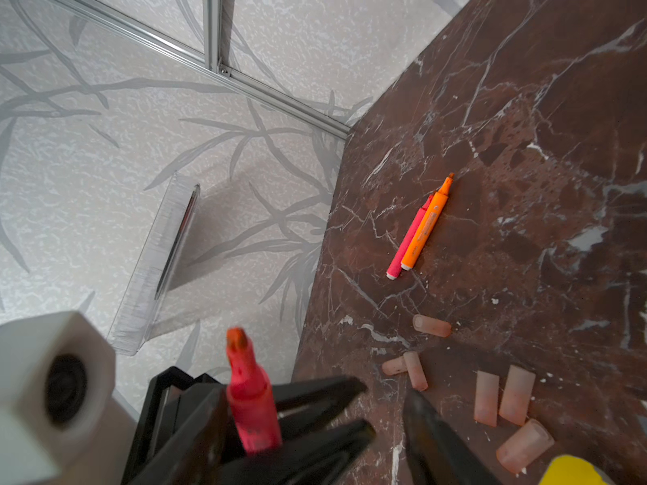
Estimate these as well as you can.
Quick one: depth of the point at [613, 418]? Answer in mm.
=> 167 mm from the camera.
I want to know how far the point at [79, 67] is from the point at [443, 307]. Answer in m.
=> Roughly 0.877 m in a straight line.
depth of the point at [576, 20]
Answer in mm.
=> Depth: 259 mm.
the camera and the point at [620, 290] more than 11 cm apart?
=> Yes.
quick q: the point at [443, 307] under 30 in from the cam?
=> Yes.
